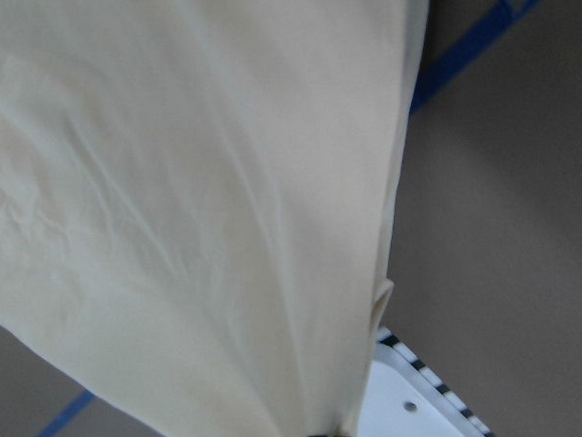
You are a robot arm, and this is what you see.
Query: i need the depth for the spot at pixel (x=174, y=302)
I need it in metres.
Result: 0.286 m
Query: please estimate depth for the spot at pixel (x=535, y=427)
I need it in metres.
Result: 0.241 m
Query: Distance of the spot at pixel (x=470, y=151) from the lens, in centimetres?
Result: 19.2 cm
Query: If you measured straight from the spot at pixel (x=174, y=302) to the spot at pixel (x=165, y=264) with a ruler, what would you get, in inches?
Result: 1.0 in
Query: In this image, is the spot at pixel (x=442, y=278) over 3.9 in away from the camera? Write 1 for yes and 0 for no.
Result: 1
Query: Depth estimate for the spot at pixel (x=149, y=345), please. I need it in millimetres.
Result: 309 mm
